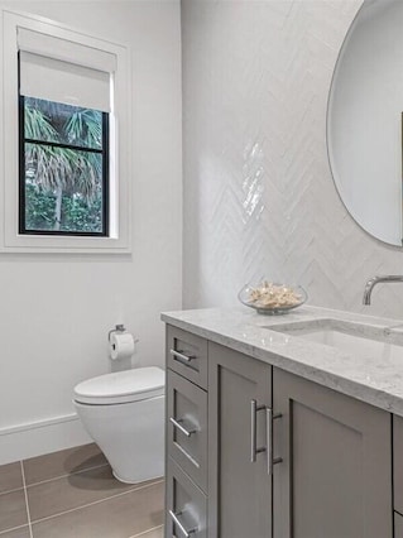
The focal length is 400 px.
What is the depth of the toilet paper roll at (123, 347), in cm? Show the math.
Endpoints: (117, 331), (117, 360)
True size ≈ 16.7 cm
Size in pixels = 360 - 331 = 29 px
Depth = focal length * true size / size in pixels = 400 * 16.7 / 29 = 230.3 cm
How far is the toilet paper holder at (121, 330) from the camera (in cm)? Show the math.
Endpoints: (107, 337), (139, 339)
True size ≈ 19.7 cm
Size in pixels = sqrt((139 - 107)^2 + (339 - 337)^2) = 32 px
Depth = focal length * true size / size in pixels = 400 * 19.7 / 32 = 246.2 cm
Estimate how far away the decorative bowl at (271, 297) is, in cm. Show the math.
Endpoints: (238, 292), (303, 303)
True size ≈ 24.1 cm
Size in pixels = sqrt((303 - 238)^2 + (303 - 292)^2) = 66 px
Depth = focal length * true size / size in pixels = 400 * 24.1 / 66 = 146.1 cm
